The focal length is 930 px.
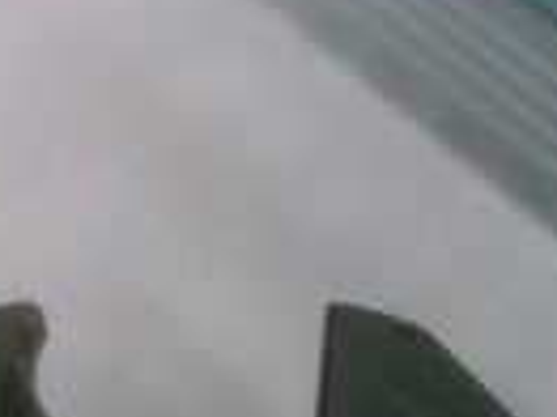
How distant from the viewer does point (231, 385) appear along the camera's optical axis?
0.465 feet

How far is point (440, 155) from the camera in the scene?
0.546ft

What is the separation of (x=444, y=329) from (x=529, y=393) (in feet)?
0.05

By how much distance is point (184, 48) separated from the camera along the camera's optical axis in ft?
0.55

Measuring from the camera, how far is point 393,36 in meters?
0.17

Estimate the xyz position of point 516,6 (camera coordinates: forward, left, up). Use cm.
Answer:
(18.2, -4.1, 3.5)

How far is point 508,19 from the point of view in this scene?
18.1cm

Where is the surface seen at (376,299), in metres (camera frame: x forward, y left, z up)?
(0.153, -0.015, -0.015)

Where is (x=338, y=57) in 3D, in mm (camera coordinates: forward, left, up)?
(171, -9, 26)

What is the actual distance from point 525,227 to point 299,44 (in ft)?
0.16

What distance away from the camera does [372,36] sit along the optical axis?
17.5cm

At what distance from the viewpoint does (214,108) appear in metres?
0.16

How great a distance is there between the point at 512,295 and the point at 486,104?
0.115 ft

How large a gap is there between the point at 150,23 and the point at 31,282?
0.175 feet

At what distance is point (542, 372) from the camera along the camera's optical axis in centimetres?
15.3

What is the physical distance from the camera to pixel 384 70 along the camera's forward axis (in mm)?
172
